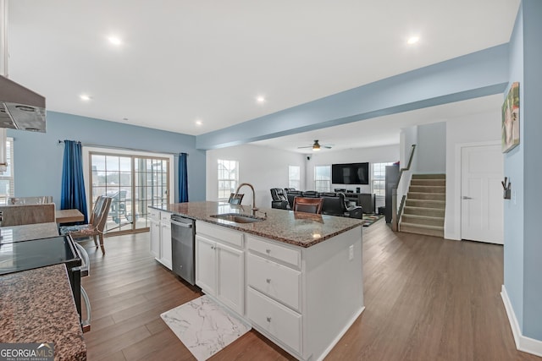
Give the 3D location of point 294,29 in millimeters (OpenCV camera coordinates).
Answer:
(207, -1347, 2014)

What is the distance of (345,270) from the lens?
1.94 meters

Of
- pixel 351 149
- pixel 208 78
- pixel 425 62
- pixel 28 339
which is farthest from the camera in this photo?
pixel 351 149

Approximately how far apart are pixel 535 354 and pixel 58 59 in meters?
5.07

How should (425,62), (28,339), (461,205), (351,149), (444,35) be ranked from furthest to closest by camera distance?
1. (351,149)
2. (461,205)
3. (425,62)
4. (444,35)
5. (28,339)

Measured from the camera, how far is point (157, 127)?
549 cm

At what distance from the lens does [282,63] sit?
102 inches

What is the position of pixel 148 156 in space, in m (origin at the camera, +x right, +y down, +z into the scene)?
(-3.07, -0.59, 5.68)

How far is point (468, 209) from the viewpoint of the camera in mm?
4672

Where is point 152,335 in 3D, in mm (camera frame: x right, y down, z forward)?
(-1002, 1305, 1907)

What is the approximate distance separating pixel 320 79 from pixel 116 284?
11.9 ft

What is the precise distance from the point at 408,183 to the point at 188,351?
22.3ft

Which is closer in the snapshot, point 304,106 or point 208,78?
point 208,78

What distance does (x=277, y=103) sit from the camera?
383cm

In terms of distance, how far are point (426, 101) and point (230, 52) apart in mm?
2304

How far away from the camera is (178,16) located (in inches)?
73.3

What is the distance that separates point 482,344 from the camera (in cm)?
180

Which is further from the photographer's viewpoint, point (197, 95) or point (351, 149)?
point (351, 149)

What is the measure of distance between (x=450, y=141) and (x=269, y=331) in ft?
17.5

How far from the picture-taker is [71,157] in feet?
14.5

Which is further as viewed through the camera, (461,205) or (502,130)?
(461,205)

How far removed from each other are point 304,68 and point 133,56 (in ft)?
6.19

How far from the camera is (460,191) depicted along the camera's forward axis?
473 cm
